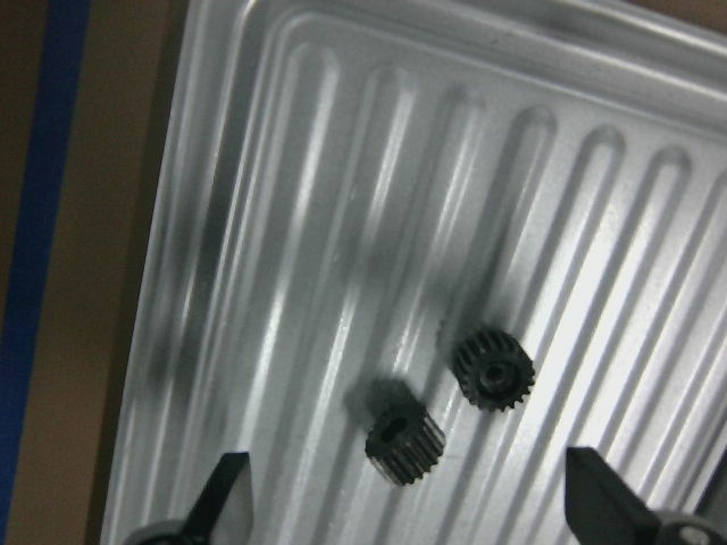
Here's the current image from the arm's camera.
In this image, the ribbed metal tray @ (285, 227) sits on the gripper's left.
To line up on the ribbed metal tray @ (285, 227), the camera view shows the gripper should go up.
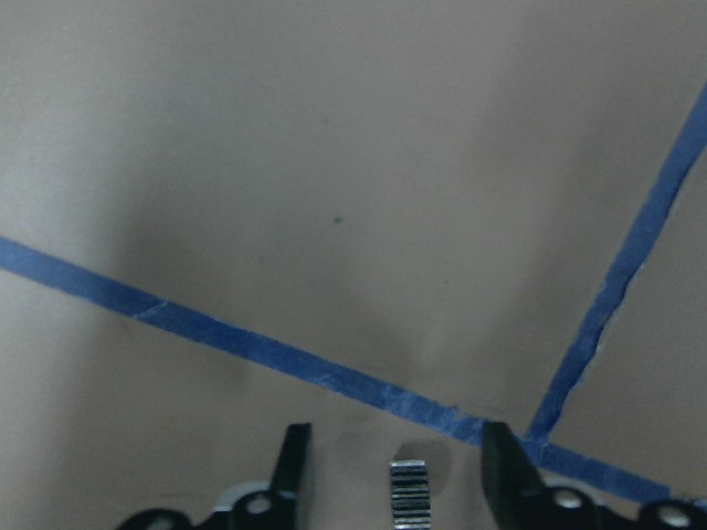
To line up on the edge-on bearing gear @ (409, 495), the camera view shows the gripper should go down.
